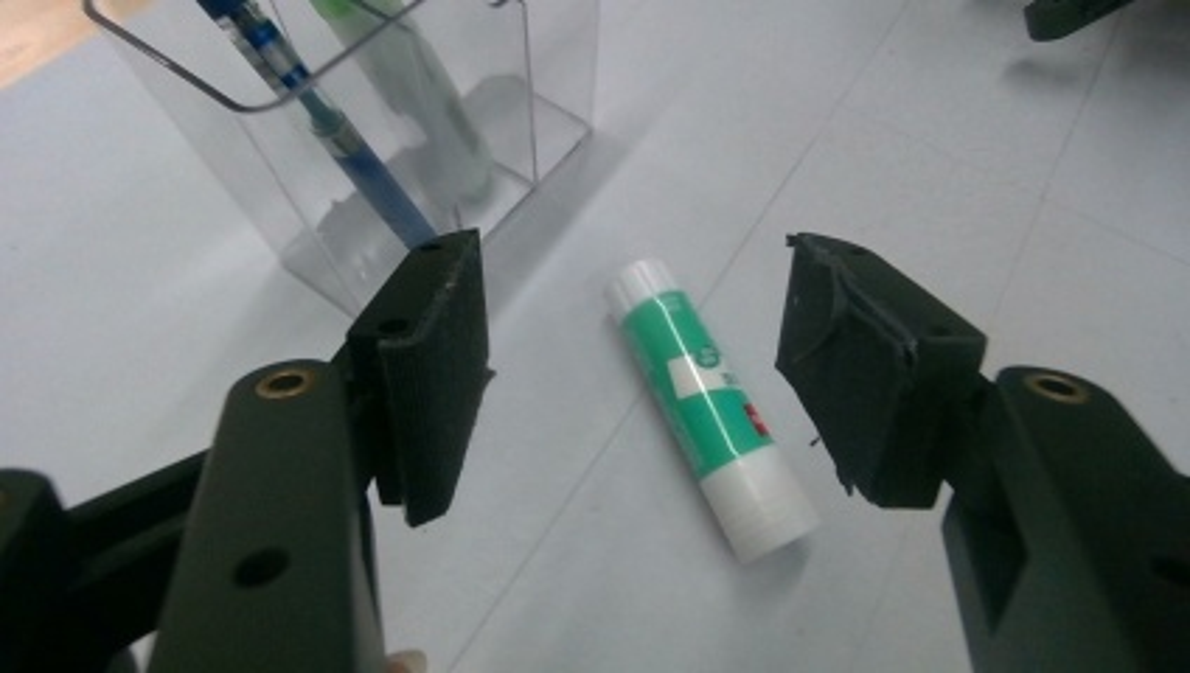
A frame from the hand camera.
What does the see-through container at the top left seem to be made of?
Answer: It seems to be made of clear plastic.
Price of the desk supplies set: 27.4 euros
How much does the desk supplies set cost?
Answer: The desk supplies set costs 27.4 euros.
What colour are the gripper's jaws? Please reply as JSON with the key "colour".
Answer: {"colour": "black"}
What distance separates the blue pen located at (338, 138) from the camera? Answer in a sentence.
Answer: The estimated depth of the blue pen located at (338, 138) from the camera is 14.1 cm.
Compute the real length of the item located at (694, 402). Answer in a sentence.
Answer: At full length, the item located at (694, 402) measures close to 9.4 cm.
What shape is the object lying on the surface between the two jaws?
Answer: A cylinder
